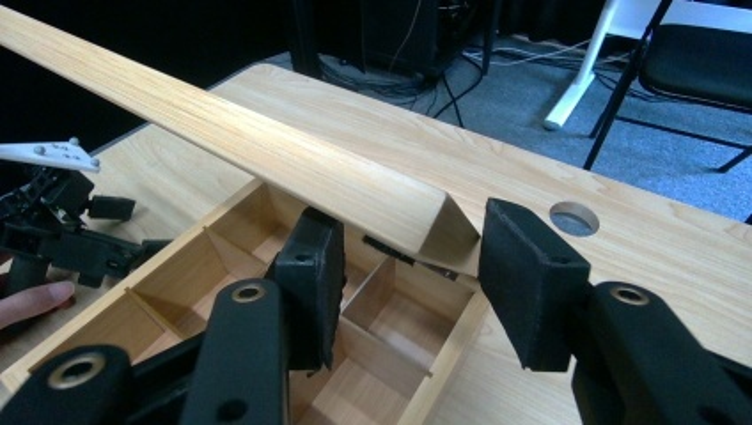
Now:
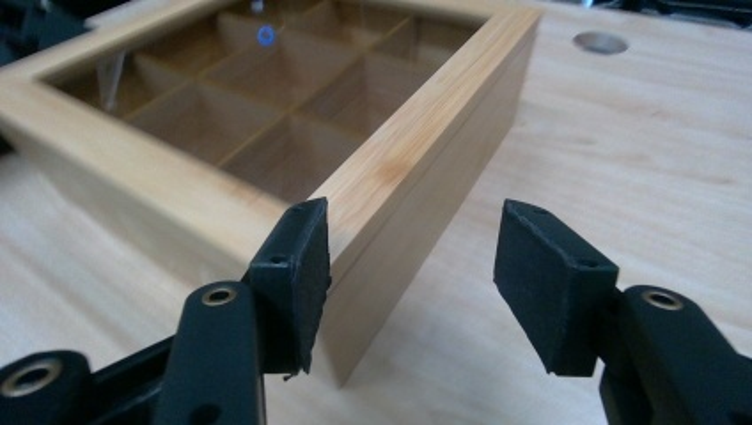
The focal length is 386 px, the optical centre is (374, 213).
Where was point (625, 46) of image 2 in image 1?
[597, 222]
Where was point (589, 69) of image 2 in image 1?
hidden
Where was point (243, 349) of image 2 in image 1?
on the gripper
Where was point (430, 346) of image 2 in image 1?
out of view
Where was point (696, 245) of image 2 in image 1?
out of view
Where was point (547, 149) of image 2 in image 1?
[509, 371]
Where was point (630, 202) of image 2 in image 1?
out of view
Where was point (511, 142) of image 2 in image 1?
[477, 359]
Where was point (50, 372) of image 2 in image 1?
on the gripper
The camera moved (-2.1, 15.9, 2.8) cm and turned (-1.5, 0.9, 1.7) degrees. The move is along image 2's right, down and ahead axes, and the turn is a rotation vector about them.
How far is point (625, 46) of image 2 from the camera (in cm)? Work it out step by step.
Match in image 1: (597, 222)
Lens distortion: small
Without the rotation = (597, 222) rotated by (1.5, -0.9, -1.7) degrees = (589, 205)
Disparity in y = 205 - 46 = 159 px
Pixels from centre = 205 - 213 = -8 px
Depth = (focal length * move down - pixels from centre * move ahead) / disparity = (386 * 15.9 - (-8) * 2.8) / 159 = (6137.4 - (-22.4)) / 159 = 6159.8 / 159 = 38.7 cm
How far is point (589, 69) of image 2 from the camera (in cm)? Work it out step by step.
Match in image 1: hidden, so can't triangulate
Depth by eye ~ 34.7 cm
